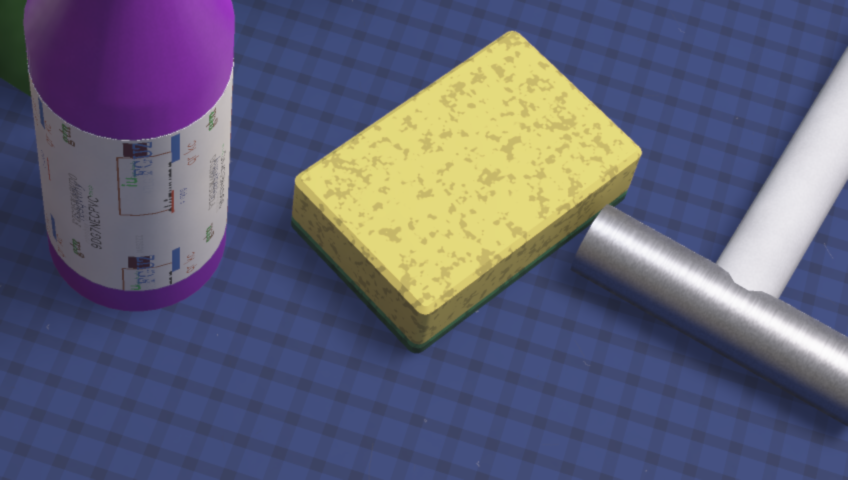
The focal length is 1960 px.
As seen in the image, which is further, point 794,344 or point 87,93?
point 794,344

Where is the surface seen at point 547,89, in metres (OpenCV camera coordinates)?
(0.044, -0.054, 0.699)

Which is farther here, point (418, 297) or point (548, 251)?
point (548, 251)

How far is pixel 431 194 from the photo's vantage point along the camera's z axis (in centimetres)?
67.1

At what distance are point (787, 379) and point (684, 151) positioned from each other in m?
0.106

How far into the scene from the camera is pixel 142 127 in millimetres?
575

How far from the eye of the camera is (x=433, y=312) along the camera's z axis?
0.651 m

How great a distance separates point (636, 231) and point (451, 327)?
7.2 centimetres

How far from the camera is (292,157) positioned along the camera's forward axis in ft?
2.330

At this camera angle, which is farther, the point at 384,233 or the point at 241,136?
the point at 241,136

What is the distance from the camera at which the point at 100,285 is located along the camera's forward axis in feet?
2.163

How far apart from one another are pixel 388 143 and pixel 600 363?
0.106m

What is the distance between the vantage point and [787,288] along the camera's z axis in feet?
2.312

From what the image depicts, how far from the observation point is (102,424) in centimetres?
64.9

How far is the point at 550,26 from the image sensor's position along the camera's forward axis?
29.64 inches

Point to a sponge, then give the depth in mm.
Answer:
(462,189), 674 mm

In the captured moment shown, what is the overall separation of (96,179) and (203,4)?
0.234ft

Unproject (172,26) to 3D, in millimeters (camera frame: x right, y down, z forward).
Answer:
(-71, -61, 556)
